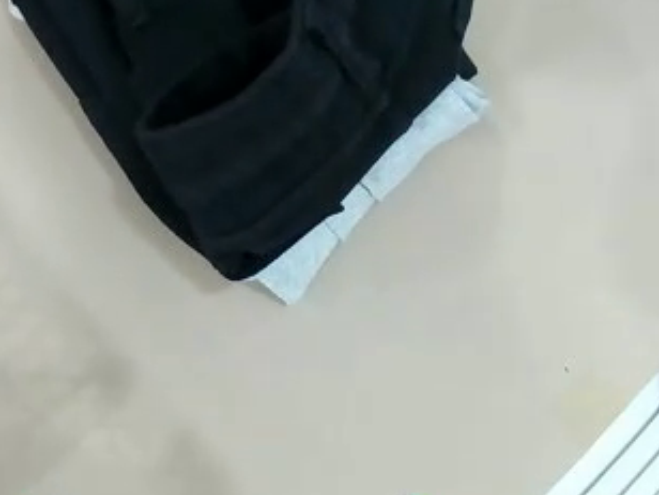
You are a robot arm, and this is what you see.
range to the bottoms near <238, 54> = 36 centimeters
depth of point <529, 56> = 50 centimeters
point <304, 245> depth from viewpoint = 42 centimeters
real distance point <304, 245> to point <309, 256> = 1 centimeter
sensor-to-point <392, 80> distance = 35 centimeters
point <559, 151>/point <309, 256> farther from lens = point <559, 151>
